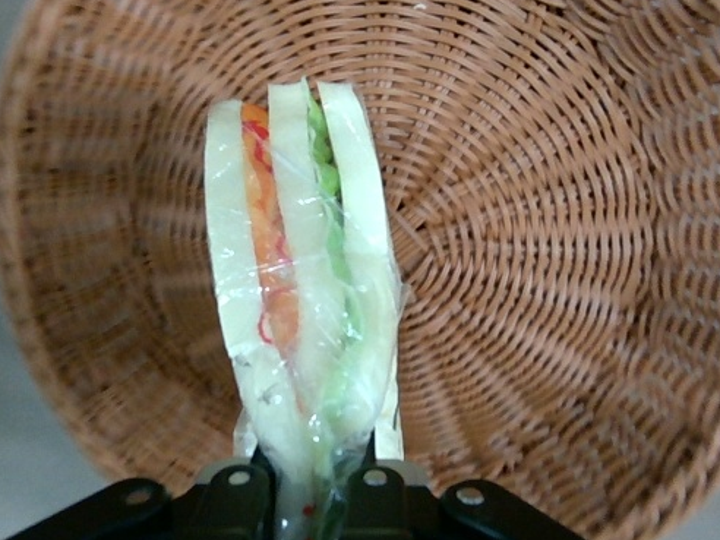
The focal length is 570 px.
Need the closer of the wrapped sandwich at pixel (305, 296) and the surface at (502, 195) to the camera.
wrapped sandwich at pixel (305, 296)
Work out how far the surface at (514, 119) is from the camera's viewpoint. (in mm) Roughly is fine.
216
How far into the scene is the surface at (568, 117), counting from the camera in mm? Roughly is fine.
212
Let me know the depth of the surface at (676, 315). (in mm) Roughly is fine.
216
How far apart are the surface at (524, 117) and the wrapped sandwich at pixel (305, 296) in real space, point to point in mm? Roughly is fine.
132
